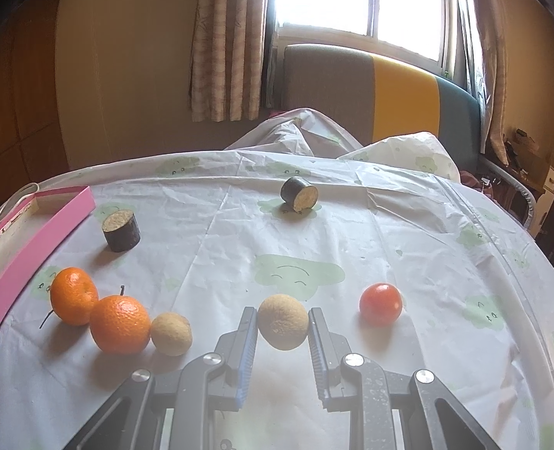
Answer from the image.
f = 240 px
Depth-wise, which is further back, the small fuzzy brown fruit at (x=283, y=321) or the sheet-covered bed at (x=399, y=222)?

the sheet-covered bed

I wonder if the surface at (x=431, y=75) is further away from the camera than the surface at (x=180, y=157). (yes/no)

yes

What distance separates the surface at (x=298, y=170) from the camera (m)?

0.321 meters

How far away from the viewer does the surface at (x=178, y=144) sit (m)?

1.148 meters

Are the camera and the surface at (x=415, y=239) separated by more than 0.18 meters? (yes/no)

yes

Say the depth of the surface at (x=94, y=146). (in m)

1.122 meters

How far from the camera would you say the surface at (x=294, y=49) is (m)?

0.808 meters

